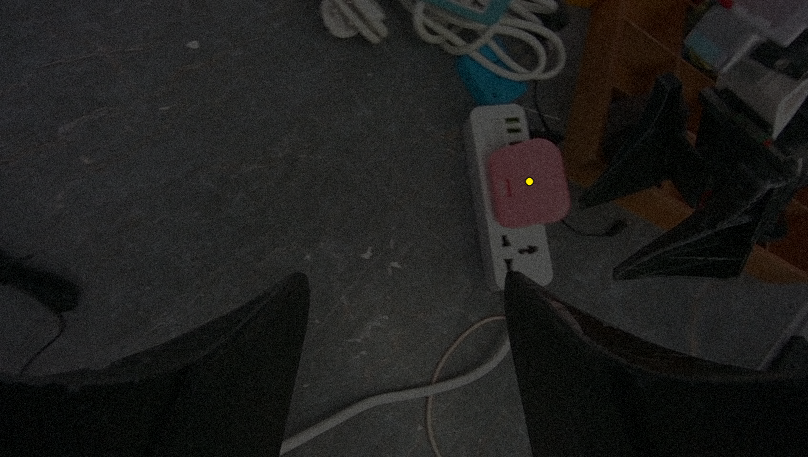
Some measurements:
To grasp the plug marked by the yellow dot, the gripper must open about 57 mm.
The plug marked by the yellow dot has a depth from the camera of 317 mm.
